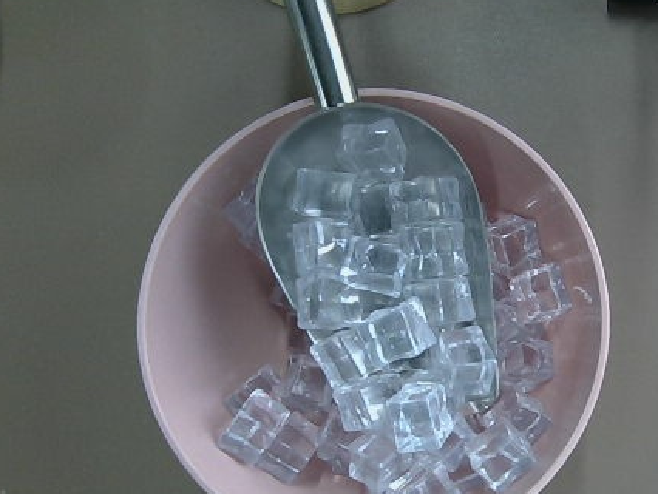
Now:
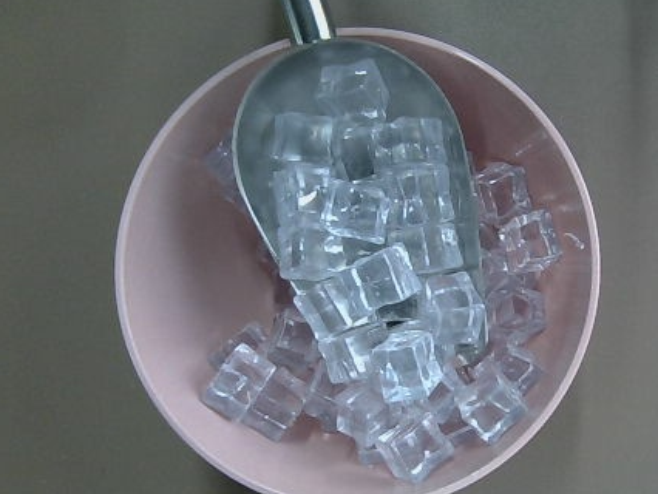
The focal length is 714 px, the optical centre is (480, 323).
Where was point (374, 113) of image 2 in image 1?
[392, 169]
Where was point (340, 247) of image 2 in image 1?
[356, 297]
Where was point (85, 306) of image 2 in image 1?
[101, 342]
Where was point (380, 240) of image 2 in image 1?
[396, 293]
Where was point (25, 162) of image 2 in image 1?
[45, 200]
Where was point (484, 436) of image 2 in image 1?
[492, 484]
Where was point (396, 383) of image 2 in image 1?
[408, 433]
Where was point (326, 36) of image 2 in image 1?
[349, 99]
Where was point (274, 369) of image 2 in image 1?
[288, 414]
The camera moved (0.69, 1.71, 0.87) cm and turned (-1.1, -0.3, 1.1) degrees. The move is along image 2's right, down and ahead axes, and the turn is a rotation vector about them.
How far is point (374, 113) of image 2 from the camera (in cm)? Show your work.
In image 1: (392, 169)
Lens distortion: small
Corrected for the turn = (392, 169) rotated by (1.1, 0.3, -1.1) degrees = (392, 156)
Shift in y = 156 − 113 = 43 px
Pixels from centre = 156 − 323 = -167 px
Depth = (focal length × move down − pixels from centre × move ahead) ÷ shift = (714 × 1.71 − (-167) × 0.87) ÷ 43 = (1220.94 − (-145.29)) ÷ 43 = 1366.23 ÷ 43 = 31.8 cm
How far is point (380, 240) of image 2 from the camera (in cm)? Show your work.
In image 1: (396, 293)
Lens distortion: small
Corrected for the turn = (396, 293) rotated by (1.1, 0.3, -1.1) degrees = (399, 281)
Shift in y = 281 − 240 = 41 px
Pixels from centre = 281 − 323 = -42 px
Depth = (focal length × move down − pixels from centre × move ahead) ÷ shift = (714 × 1.71 − (-42) × 0.87) ÷ 41 = (1220.94 − (-36.54)) ÷ 41 = 1257.48 ÷ 41 = 30.7 cm
